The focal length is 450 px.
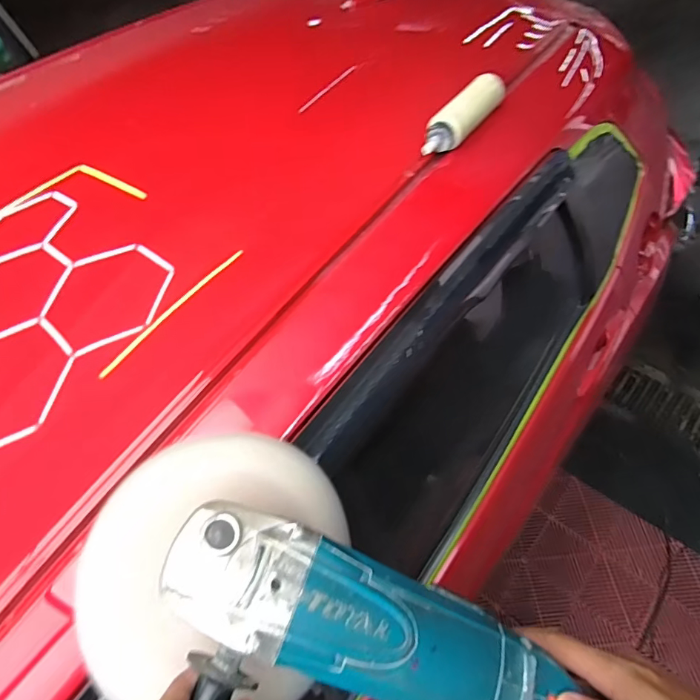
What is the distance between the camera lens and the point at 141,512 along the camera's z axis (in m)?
0.406

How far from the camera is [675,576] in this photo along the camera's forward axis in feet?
5.199

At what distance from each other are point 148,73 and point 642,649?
2189 mm

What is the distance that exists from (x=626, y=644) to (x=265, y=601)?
1.756m

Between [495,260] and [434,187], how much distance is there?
13.8cm

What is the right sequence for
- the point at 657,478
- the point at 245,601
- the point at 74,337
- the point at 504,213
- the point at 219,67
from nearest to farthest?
1. the point at 245,601
2. the point at 504,213
3. the point at 219,67
4. the point at 74,337
5. the point at 657,478

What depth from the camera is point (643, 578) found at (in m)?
1.595

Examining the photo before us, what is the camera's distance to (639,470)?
1.775 metres

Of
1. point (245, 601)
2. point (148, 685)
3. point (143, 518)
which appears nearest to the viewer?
point (245, 601)

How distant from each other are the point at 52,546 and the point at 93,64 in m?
0.987

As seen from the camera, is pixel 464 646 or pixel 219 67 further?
pixel 219 67

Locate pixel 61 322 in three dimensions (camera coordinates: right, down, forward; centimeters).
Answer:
(-95.8, -9.3, 151.3)

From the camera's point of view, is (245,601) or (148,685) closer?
(245,601)

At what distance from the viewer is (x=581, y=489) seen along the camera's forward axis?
1.762 metres

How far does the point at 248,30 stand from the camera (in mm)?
1055

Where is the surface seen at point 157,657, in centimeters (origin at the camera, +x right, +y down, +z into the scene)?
(-15.3, 24.4, 36.2)

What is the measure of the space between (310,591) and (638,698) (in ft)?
0.748

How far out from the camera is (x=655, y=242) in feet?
4.109

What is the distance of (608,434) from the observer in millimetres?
1831

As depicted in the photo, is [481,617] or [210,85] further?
[210,85]

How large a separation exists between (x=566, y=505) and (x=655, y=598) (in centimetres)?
38.3

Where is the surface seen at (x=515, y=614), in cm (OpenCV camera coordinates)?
(55.7, 88.9, 153.0)

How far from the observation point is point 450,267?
0.607 metres
